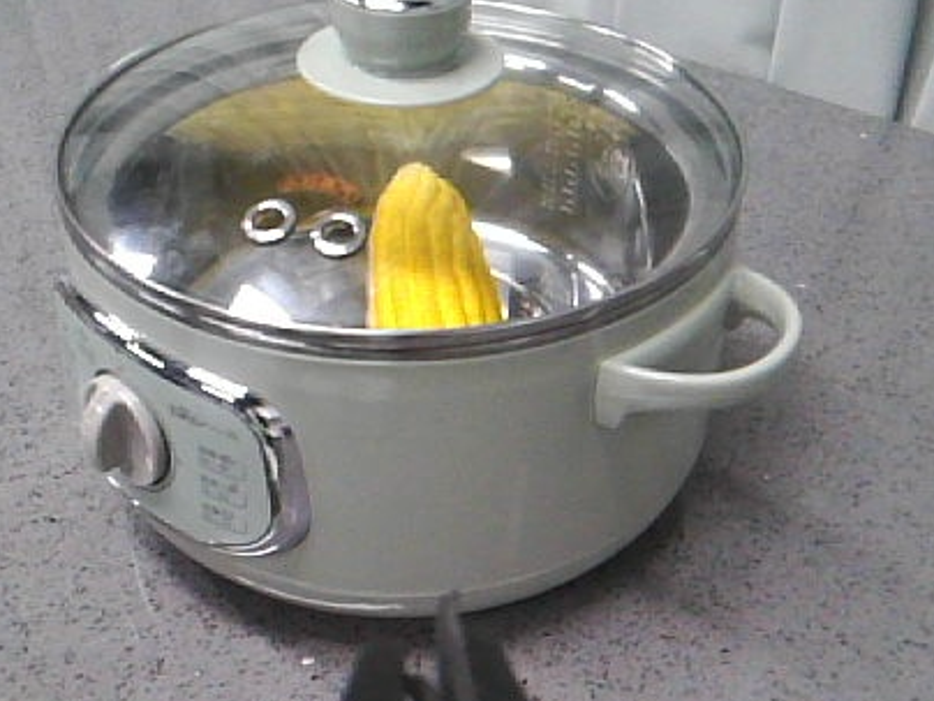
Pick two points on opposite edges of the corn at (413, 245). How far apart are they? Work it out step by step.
Physical span ~ 3.9 cm
Opposite edges: (371, 245), (482, 245)
Apparent span = 482 - 371 = 111 px
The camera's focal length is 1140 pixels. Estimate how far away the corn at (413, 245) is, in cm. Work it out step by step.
Depth = focal length * physical span / apparent span = 1140 * 3.9 / 111 = 40.1 cm
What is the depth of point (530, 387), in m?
0.329
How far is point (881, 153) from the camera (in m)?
0.675
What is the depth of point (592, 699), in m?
0.391
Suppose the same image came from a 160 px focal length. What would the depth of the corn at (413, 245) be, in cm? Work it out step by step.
Depth = focal length * physical span / apparent span = 160 * 3.9 / 111 = 5.6 cm
